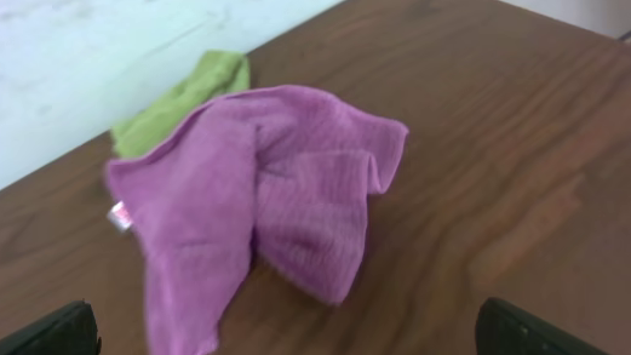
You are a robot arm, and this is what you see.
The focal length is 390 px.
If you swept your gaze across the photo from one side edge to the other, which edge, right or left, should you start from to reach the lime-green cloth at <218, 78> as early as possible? left
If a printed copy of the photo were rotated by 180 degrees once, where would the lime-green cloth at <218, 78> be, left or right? right
